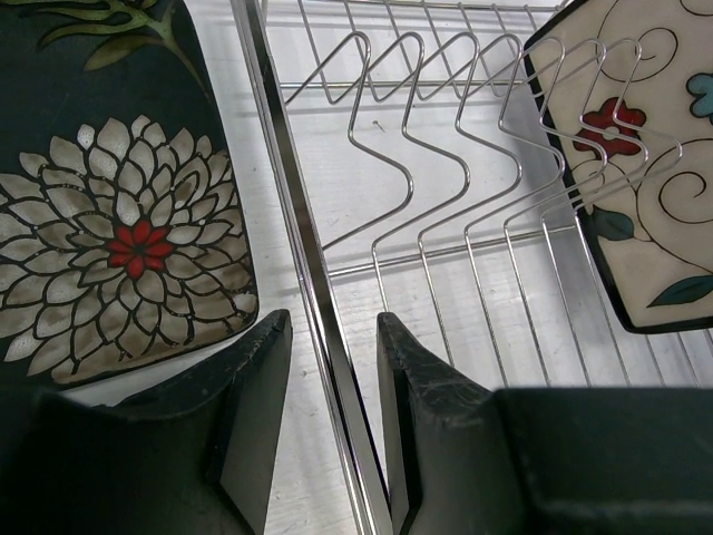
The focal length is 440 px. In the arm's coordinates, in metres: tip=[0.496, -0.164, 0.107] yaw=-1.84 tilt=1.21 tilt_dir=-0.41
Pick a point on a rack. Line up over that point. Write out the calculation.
Rack: pixel (425, 197)
Spot straight below the gripper: (332, 320)
Gap right in the picture ~ 0.088 m
Gap up in the picture ~ 0.102 m
Picture right, in the arm's axes = (cos(yaw), sin(yaw)) = (cos(-1.84), sin(-1.84)) = (-0.266, -0.964)
Picture up, in the arm's axes = (-sin(yaw), cos(yaw)) = (0.964, -0.266)
Move = gap right * picture right + gap up * picture up = 0.088 * (-0.266, -0.964) + 0.102 * (0.964, -0.266) = (0.075, -0.112) m
Target = tip + move = (0.496, -0.164) + (0.075, -0.112) = (0.571, -0.276) m
Distance to move = sqrt(0.075**2 + (-0.112)**2) = 0.135 m
Lined up to begin with (within 0.02 m)? 0.135 >= 0.02, so no
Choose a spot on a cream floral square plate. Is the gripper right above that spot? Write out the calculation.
Cream floral square plate: pixel (650, 231)
Spot straight below the gripper: (332, 320)
Gap right in the picture ~ 0.205 m
Gap up in the picture ~ 0.073 m
Picture right, in the arm's axes = (cos(yaw), sin(yaw)) = (cos(-1.84), sin(-1.84)) = (-0.266, -0.964)
Picture up, in the arm's axes = (-sin(yaw), cos(yaw)) = (0.964, -0.266)
Move = gap right * picture right + gap up * picture up = 0.205 * (-0.266, -0.964) + 0.073 * (0.964, -0.266) = (0.016, -0.217) m
Target = tip + move = (0.496, -0.164) + (0.016, -0.217) = (0.512, -0.381) m
Distance to move = sqrt(0.016**2 + (-0.217)**2) = 0.218 m
Lined up (within 0.02 m)? 0.218 >= 0.02, so no
